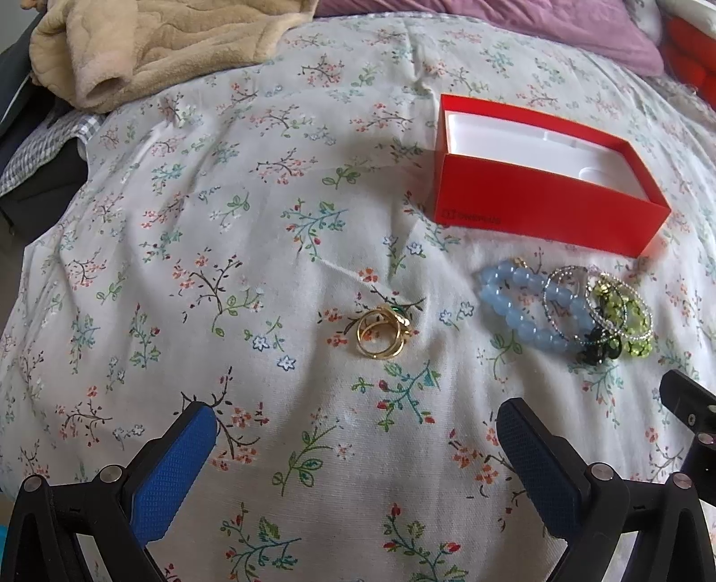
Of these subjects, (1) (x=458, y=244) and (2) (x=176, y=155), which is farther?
(2) (x=176, y=155)

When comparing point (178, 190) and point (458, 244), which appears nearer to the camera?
point (458, 244)

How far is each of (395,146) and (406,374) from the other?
19.4 cm

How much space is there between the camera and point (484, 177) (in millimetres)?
177

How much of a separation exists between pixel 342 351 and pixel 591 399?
5.85 inches

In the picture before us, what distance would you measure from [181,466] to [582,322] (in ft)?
0.720

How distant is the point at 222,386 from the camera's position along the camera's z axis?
6.46 inches

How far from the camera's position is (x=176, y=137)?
1.131 feet

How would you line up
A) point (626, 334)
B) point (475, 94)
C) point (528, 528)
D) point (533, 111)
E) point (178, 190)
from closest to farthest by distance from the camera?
point (528, 528) → point (626, 334) → point (533, 111) → point (178, 190) → point (475, 94)

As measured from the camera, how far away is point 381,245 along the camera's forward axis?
0.669 feet

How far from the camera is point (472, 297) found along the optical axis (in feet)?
0.612

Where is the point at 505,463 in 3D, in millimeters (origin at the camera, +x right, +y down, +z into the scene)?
(74, 82, 137)

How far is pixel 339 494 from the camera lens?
13.3cm

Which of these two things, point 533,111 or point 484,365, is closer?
point 484,365

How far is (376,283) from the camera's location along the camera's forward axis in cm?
19.2

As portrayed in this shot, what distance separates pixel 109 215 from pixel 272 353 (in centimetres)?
28.4

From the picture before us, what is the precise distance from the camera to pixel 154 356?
178mm

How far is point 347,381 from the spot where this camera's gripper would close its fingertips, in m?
0.034

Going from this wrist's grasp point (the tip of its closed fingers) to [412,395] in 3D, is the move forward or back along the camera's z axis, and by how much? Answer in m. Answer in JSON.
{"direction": "forward", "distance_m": 0.028}

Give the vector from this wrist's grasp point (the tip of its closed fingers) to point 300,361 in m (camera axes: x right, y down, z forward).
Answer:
(-0.031, -0.002, 0.040)

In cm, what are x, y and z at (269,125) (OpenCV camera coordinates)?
(-9.1, -17.8, 28.9)

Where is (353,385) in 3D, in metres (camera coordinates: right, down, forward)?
(-0.002, 0.043, 0.162)

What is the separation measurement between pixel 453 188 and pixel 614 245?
13.7 centimetres

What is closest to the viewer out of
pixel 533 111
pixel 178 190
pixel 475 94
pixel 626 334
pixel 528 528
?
pixel 528 528

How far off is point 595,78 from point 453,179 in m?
0.412

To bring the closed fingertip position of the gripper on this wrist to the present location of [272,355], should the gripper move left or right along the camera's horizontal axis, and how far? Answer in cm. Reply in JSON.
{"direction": "left", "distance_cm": 4.7}

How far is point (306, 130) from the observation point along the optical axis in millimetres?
276
